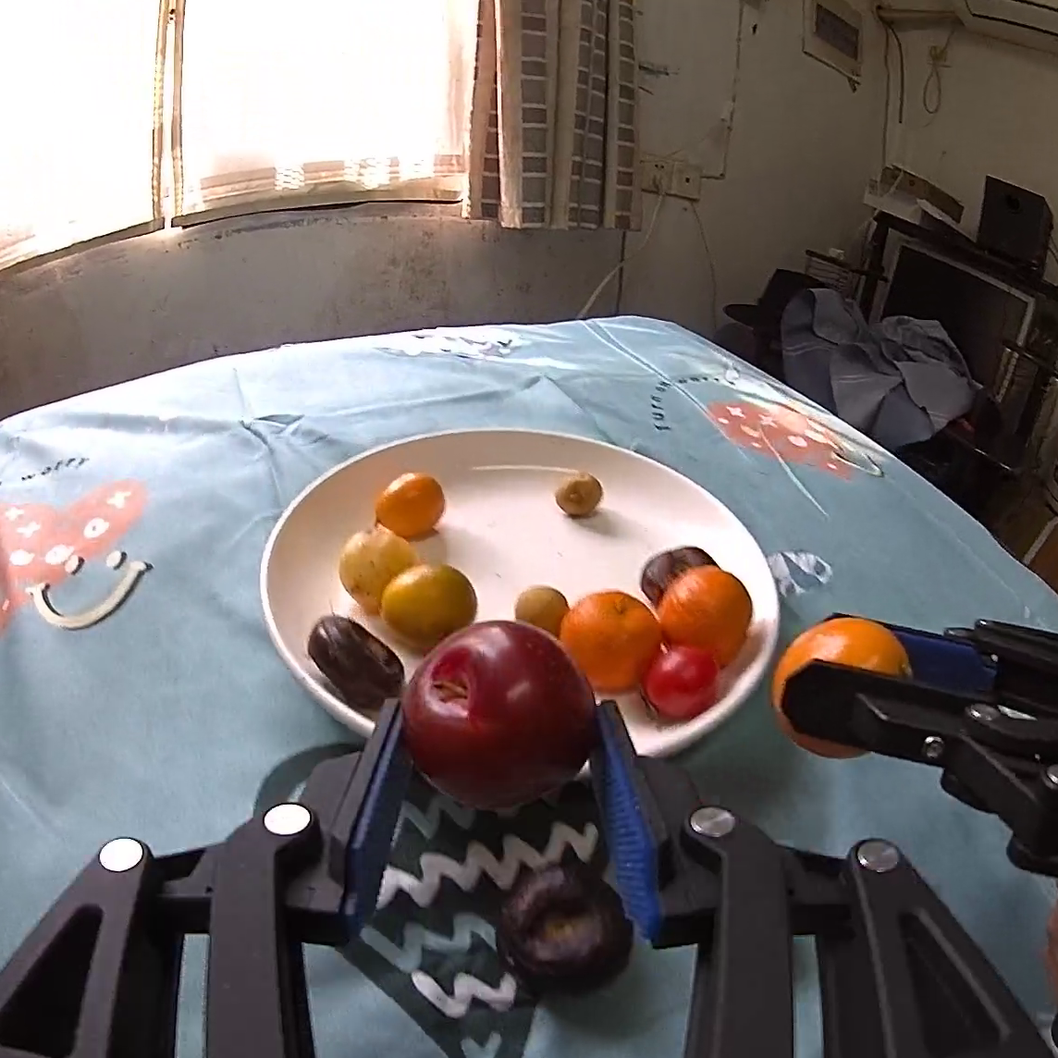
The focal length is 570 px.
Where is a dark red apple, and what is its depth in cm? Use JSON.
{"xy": [498, 722], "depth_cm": 9.9}
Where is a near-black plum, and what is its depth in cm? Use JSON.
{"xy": [563, 930], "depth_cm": 15.1}
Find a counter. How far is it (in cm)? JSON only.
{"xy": [129, 722], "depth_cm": 20.5}
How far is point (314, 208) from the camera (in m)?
0.82
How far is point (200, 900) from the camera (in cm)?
6.1
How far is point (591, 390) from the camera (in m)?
0.46
